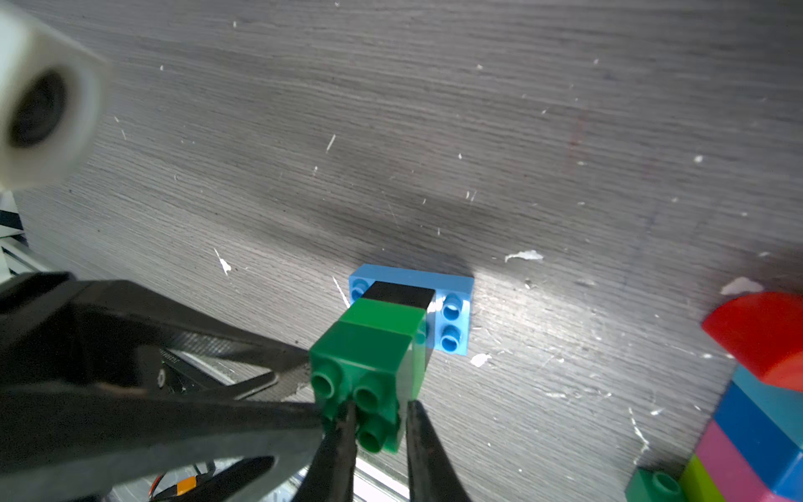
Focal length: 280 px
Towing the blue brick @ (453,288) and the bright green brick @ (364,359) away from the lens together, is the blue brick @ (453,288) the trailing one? No
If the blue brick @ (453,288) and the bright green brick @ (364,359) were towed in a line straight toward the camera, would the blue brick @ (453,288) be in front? No
